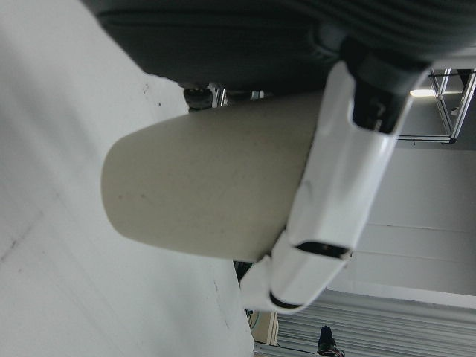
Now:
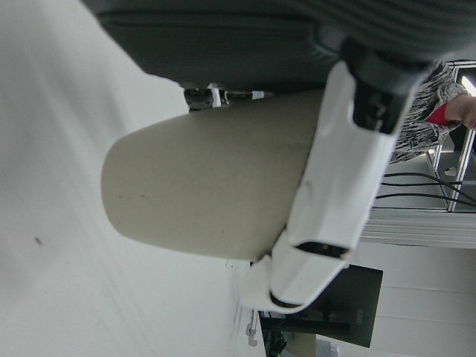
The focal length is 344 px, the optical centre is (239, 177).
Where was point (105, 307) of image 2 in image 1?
out of view
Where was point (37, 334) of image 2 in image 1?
out of view
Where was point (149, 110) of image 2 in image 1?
out of view
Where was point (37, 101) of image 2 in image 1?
out of view
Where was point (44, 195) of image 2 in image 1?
out of view
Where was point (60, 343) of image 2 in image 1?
out of view
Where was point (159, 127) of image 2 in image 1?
moved
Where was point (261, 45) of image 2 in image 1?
on the gripper
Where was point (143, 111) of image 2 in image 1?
out of view
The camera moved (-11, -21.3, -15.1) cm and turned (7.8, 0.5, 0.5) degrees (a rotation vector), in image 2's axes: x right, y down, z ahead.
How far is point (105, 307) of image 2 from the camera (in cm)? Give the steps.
In image 1: out of view, so can't triangulate
Estimated depth: about 30.8 cm
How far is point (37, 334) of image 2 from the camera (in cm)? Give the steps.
In image 1: out of view, so can't triangulate
Estimated depth: about 23.6 cm
